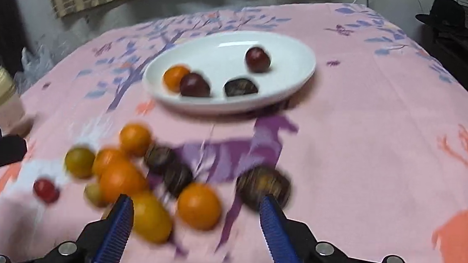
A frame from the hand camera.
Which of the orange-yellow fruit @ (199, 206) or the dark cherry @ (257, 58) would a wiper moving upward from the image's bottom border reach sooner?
the orange-yellow fruit

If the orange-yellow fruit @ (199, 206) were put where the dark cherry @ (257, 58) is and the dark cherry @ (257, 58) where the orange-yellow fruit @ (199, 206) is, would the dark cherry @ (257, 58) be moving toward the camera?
yes

